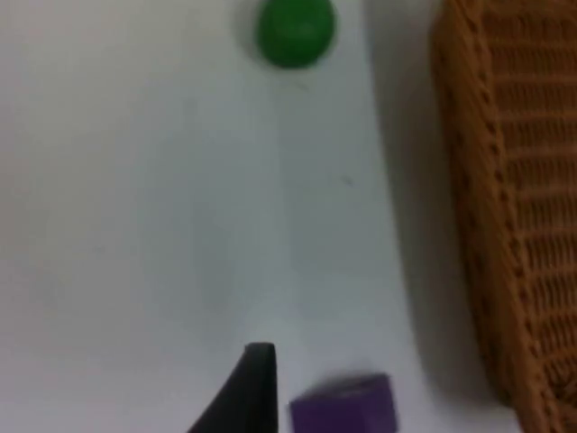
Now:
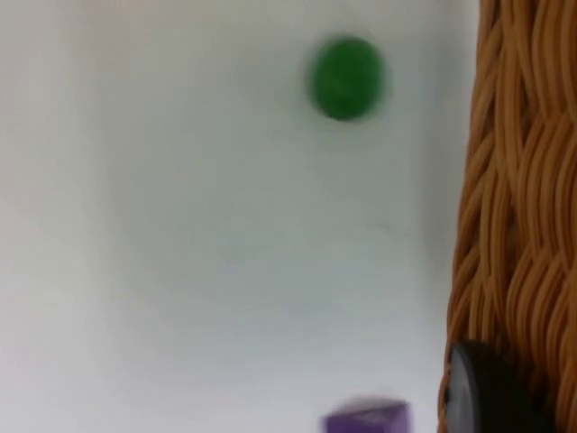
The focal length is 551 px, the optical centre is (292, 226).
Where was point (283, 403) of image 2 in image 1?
hidden
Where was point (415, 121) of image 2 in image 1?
[368, 70]
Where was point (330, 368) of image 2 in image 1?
[299, 338]
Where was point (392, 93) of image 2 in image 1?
[341, 42]
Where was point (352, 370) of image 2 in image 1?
[324, 340]
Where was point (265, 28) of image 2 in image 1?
out of view
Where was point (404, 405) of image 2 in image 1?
[385, 377]
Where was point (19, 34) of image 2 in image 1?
out of view
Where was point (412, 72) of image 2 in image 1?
[360, 22]
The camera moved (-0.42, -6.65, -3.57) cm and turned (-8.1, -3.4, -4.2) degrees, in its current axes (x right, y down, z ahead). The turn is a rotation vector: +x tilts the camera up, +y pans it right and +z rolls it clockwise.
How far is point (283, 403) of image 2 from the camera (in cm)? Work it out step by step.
Same point in image 1: hidden, so can't triangulate
Depth ≈ 32.2 cm
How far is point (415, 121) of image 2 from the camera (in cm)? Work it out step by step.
Same point in image 1: (368, 70)
Lens distortion: small
Without the rotation = (368, 70) rotated by (8.1, 3.4, 4.2) degrees = (421, -13)
Shift in y = -13 − 121 = -134 px
Pixels from centre = -13 − 226 = -239 px
Depth = (focal length × move down − pixels from centre × move ahead) ÷ shift = (551 × (-6.65) − (-239) × (-3.57)) ÷ (-134) = (-3664.15 − 853.23) ÷ (-134) = -4517.38 ÷ (-134) = 33.7 cm
